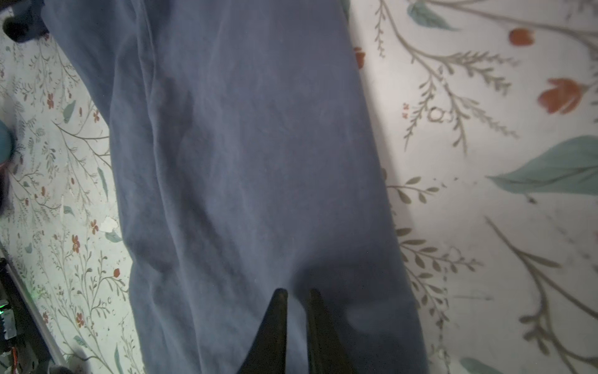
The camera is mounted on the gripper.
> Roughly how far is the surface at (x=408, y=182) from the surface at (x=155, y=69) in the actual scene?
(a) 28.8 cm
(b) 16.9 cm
(b)
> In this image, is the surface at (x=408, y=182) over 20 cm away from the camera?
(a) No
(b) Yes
(a)
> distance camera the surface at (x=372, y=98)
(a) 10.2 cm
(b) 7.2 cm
(a)
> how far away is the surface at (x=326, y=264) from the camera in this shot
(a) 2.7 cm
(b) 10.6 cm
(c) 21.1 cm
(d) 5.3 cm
(b)
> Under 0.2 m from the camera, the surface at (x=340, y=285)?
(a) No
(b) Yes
(b)
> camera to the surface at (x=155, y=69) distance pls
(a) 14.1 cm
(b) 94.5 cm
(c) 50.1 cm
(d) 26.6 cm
(a)
